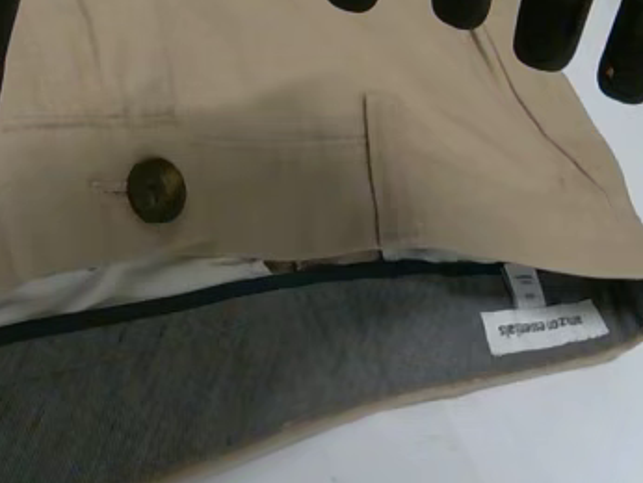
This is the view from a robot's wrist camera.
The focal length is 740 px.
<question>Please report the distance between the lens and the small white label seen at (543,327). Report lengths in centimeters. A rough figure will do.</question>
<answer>29 centimeters</answer>
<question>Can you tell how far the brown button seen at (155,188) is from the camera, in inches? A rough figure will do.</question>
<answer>9 inches</answer>
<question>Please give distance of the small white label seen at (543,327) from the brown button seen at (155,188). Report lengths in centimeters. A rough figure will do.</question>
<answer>17 centimeters</answer>
